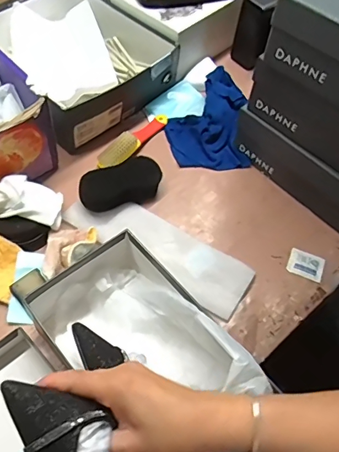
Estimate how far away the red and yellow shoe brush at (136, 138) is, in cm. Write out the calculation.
Edges: (98, 168), (164, 114)
True span parallel to the image plane ~ 14.5 cm
Span in pixels = sqrt((164 - 98)**2 + (168 - 114)**2) = 85 px
Focal length ~ 440 px
Depth = focal length * true span / span in pixels = 440 * 14.5 / 85 = 75.1 cm
